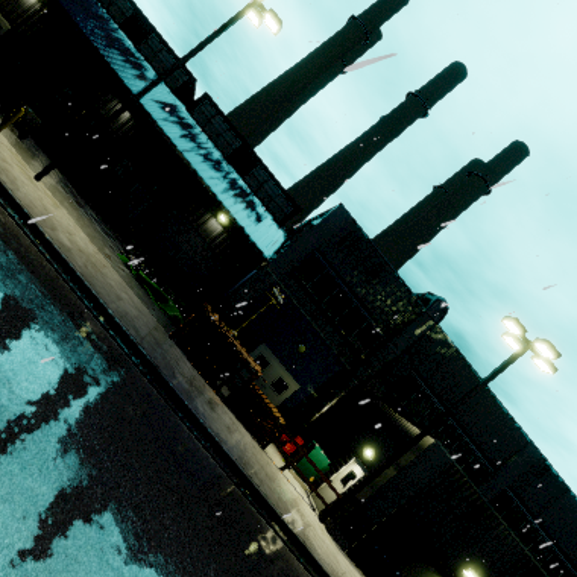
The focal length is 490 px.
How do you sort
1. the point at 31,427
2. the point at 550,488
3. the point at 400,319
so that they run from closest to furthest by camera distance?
the point at 31,427 < the point at 400,319 < the point at 550,488

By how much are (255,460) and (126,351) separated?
596 cm

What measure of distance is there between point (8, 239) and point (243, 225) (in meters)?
17.2

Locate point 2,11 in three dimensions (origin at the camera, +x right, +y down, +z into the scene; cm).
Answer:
(-1840, -1779, 2881)

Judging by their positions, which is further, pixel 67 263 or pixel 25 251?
pixel 67 263

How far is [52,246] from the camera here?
448 inches

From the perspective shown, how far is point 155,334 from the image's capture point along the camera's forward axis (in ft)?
49.3

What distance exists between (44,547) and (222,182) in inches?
992

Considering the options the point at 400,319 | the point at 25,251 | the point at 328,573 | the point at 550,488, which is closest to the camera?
the point at 25,251

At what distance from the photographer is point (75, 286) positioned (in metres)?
11.4

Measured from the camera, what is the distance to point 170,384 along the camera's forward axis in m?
12.0

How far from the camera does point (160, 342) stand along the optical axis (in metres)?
14.8

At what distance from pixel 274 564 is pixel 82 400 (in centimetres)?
579

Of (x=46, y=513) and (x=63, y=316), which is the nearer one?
(x=46, y=513)

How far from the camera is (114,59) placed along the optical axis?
25547mm

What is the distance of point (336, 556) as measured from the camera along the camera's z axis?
1568cm

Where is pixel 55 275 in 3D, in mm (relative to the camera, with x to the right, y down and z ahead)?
(-5490, -304, 10799)

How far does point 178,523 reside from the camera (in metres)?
7.46

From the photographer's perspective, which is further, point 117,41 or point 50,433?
point 117,41

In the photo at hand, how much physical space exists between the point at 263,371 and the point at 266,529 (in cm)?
1353

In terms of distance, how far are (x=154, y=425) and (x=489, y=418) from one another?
22252mm

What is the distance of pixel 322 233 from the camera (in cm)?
2512

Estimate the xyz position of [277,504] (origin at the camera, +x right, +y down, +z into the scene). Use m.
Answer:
(-0.39, 5.84, 13.31)
